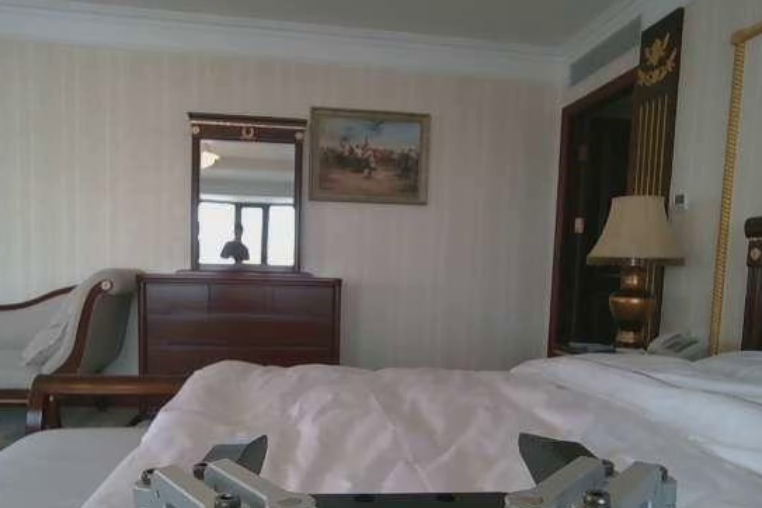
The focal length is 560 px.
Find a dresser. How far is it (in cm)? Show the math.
Position in the image: (201, 319)
Edges: (140, 324), (339, 320)
Apparent size = √((339 − 140)² + (324 − 320)²) = 199 px
True size ≈ 113.0 cm
Distance from the camera = focal length × true size ÷ apparent size = 560 × 113.0 ÷ 199 = 318.0 cm
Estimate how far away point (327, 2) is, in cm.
322.0
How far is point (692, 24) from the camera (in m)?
2.647
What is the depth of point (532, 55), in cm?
380.2
